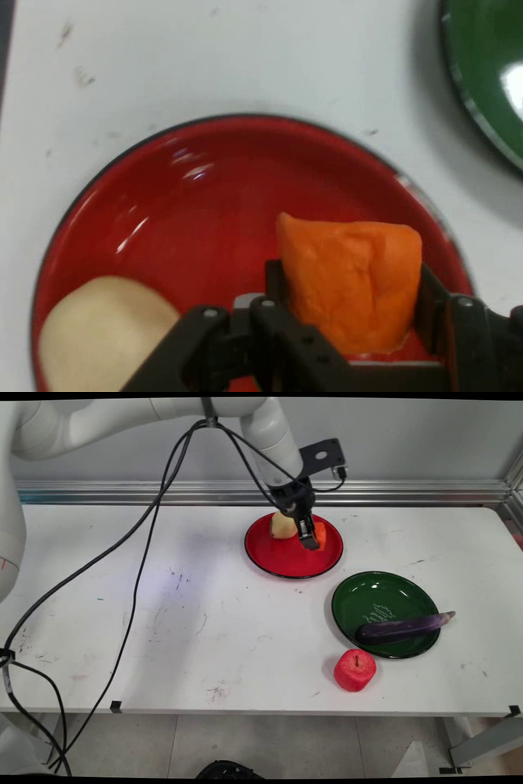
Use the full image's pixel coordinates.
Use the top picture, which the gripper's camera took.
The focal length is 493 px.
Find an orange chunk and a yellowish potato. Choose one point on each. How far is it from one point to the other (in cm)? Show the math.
Orange chunk: at (352, 281), depth: about 15.5 cm
Yellowish potato: at (99, 330), depth: about 24.3 cm
Gap across the image: about 11.4 cm
Depth gap = 24.3 - 15.5 = 8.8 cm
Total distance = sqrt(gap across the image^2 + depth gap^2) = sqrt(11.4^2 + 8.8^2) = 14.4 cm
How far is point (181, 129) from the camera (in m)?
0.280
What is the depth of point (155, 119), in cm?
31.7
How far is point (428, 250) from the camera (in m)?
0.269
